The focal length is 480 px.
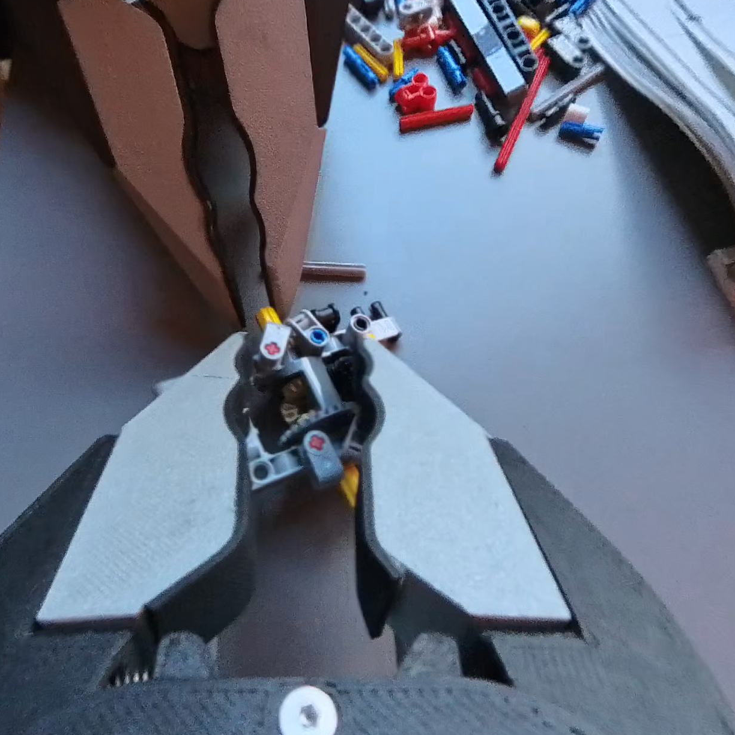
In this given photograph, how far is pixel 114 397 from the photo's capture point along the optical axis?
0.552ft

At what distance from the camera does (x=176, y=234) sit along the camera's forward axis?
146 mm

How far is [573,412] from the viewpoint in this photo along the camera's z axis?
17.2cm

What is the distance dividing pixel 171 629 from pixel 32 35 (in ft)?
0.50

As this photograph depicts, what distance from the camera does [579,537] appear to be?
0.08 m

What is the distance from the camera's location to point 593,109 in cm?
22.3

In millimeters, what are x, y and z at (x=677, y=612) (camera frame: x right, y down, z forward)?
(87, 71, 150)

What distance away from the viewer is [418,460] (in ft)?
0.30

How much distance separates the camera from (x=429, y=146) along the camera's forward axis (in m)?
0.21

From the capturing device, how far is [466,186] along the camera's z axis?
0.678 feet

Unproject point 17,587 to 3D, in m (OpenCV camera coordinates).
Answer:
(-0.048, 0.030, 0.059)

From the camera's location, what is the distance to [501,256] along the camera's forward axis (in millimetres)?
195

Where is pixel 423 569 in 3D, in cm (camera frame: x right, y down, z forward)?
(0.7, 2.9, 7.0)
